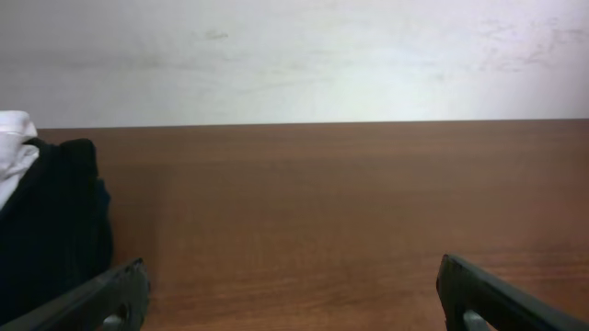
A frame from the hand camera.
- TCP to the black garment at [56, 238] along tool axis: 12.2 cm
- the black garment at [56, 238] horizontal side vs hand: Left
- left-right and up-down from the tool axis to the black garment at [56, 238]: Left by 19.7 cm and down by 8.9 cm
